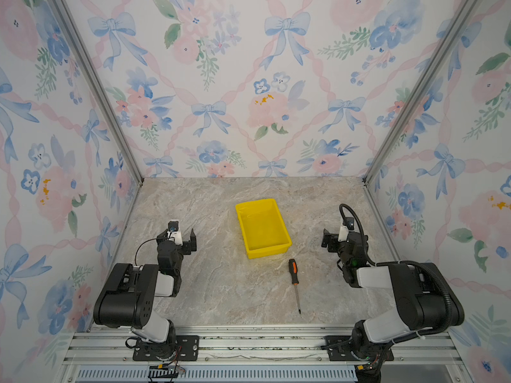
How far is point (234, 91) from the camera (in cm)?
92.0
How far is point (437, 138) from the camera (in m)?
0.83
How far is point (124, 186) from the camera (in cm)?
113.4
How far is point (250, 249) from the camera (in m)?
0.90
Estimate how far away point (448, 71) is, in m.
0.78
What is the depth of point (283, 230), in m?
0.97
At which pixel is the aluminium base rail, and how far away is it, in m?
(223, 354), 0.751 m
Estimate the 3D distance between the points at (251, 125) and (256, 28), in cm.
34.7
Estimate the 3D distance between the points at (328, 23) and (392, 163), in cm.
64.5
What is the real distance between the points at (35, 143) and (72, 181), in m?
0.17
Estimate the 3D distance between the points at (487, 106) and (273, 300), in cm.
85.5
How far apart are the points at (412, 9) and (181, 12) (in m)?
0.70
